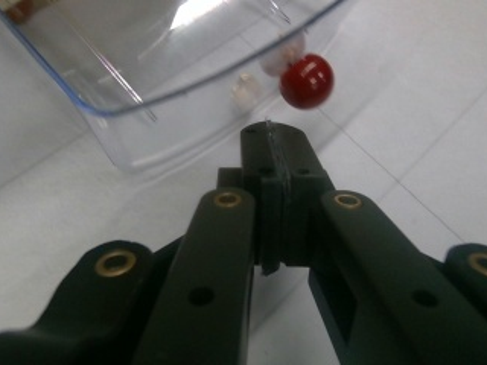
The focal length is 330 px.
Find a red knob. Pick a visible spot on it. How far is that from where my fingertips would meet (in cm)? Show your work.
Where the fingertips would meet: at (261, 168), depth ≈ 10.8 cm
Red knob: at (305, 79), depth ≈ 10.0 cm
Ahead = object depth - fingertip depth = 10.0 - 10.8 = -0.8 cm
Right of the fingertips ≈ 1.3 cm
Down from the fingertips ≈ -2.7 cm
Total distance = √(ahead² + right² + down²) = √((-0.8)² + 1.3² + (-2.7)²) = 3.1 cm
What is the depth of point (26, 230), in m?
0.110
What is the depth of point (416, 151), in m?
0.132
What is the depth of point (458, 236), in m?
0.121
